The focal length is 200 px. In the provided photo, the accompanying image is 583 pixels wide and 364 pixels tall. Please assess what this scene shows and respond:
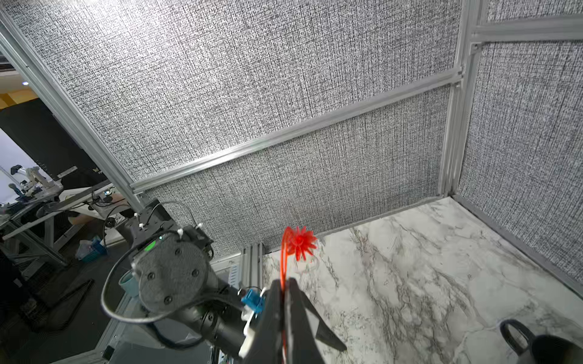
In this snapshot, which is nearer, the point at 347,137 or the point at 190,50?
the point at 190,50

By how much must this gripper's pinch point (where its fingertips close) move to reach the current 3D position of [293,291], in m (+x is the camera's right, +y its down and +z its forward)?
(0.003, -0.007, -0.012)

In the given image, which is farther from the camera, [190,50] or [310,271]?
[310,271]

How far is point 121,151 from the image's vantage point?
23.44 inches

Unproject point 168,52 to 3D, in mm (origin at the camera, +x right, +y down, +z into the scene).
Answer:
(-281, -281, 494)

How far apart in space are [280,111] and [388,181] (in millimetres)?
471

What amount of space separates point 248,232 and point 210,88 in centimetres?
50.5

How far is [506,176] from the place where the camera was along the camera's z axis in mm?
568

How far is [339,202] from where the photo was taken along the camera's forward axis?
2.565 ft

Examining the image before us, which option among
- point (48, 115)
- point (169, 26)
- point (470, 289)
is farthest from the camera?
point (48, 115)

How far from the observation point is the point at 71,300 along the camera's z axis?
2.120m

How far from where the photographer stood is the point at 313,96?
0.586 m

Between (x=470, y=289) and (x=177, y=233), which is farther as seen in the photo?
(x=470, y=289)

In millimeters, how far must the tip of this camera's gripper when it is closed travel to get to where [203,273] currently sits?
134

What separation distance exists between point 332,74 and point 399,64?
0.190 m

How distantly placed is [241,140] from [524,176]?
29.96 inches

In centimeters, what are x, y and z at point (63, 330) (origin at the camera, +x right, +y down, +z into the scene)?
(-199.2, 130.4, 184.0)

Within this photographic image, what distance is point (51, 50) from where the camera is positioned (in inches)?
18.30

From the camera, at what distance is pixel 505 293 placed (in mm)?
478

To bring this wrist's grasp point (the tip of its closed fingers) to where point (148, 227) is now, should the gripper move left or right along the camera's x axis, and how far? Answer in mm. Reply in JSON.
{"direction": "left", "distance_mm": 226}

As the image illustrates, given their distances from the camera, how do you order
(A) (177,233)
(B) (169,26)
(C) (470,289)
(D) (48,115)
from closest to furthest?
(A) (177,233) → (B) (169,26) → (C) (470,289) → (D) (48,115)

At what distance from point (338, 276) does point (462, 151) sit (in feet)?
1.852

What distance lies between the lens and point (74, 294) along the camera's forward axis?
2172 mm

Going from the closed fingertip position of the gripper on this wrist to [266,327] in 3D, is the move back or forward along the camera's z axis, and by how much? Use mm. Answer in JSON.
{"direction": "back", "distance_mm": 28}

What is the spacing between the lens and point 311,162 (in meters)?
0.688

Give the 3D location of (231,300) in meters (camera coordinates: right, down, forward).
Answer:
(-0.060, 0.132, 0.232)

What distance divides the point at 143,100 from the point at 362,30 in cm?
59.6
